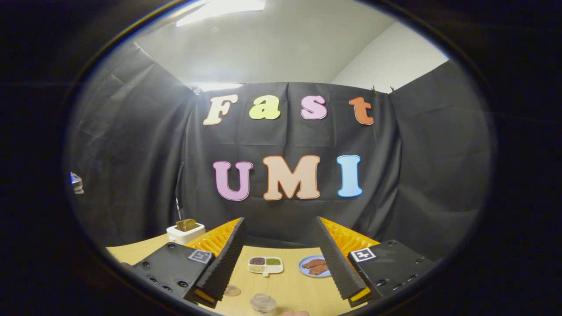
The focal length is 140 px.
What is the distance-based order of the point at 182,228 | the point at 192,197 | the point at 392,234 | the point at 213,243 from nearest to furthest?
the point at 213,243 < the point at 182,228 < the point at 392,234 < the point at 192,197

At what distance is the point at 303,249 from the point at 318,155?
67.5 centimetres

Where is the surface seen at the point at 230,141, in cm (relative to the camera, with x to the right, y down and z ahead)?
(-41.4, -19.3, 103.3)

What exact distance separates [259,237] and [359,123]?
117.4cm

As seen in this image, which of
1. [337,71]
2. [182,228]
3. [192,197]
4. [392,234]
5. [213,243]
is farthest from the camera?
[337,71]

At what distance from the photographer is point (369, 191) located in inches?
31.45

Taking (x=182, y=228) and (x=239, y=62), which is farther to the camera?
(x=239, y=62)

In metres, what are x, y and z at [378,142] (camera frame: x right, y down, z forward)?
(0.679, -0.176, 0.875)

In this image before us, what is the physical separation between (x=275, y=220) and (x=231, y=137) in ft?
2.519

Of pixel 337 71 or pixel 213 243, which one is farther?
pixel 337 71

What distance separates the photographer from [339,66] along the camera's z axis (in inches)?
53.88

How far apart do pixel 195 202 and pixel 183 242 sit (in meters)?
0.616

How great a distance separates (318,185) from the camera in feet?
2.862

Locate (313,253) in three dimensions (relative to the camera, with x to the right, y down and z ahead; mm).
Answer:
(158, 563, 630)

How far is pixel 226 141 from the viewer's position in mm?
1040

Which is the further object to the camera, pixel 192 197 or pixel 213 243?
pixel 192 197

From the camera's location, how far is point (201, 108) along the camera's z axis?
3.842 ft

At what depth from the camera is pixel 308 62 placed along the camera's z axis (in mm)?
1299

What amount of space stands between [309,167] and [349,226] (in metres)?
0.513

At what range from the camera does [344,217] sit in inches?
31.30

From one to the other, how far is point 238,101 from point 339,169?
1046 mm

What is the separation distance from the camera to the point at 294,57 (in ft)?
3.928

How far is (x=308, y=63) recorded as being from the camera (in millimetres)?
1322
